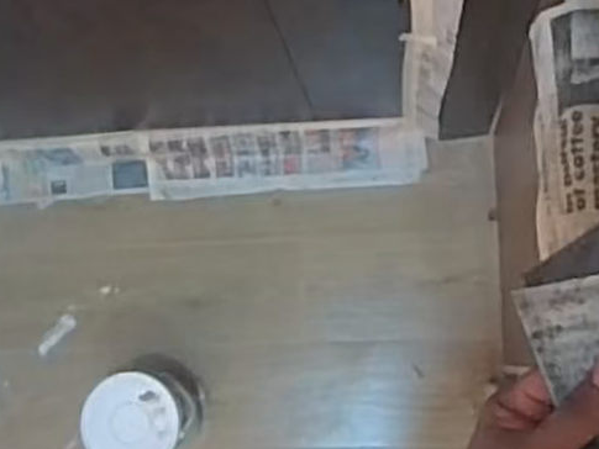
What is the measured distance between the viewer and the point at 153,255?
191.1 cm

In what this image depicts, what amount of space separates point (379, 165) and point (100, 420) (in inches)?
28.90

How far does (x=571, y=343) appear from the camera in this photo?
441 mm

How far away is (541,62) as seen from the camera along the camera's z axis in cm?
94.6

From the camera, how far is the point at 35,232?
74.38 inches

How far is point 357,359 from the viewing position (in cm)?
189.8

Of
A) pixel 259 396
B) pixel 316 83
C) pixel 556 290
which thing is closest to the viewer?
pixel 556 290

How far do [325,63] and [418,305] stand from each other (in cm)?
58.6

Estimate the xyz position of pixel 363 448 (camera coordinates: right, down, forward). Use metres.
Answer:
(0.128, 0.446, 1.869)

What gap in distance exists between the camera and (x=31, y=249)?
1.888 metres

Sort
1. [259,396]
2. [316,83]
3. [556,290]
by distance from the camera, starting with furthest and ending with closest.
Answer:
1. [259,396]
2. [316,83]
3. [556,290]

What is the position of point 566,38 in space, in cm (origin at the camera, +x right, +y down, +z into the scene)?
(26.1, -18.2, 90.8)

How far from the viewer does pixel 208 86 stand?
1831 mm

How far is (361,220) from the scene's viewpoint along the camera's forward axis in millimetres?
1904

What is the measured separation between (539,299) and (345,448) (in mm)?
1477

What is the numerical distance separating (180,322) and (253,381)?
0.190 meters

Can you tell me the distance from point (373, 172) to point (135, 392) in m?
0.649

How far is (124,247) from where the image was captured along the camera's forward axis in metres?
1.912

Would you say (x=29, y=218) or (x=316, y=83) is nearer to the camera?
(x=316, y=83)

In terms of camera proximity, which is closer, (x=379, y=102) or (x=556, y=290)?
(x=556, y=290)

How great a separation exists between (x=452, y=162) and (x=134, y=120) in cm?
65.6

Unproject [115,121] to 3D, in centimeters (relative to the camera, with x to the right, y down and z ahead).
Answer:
(-38.1, -21.4, 194.6)
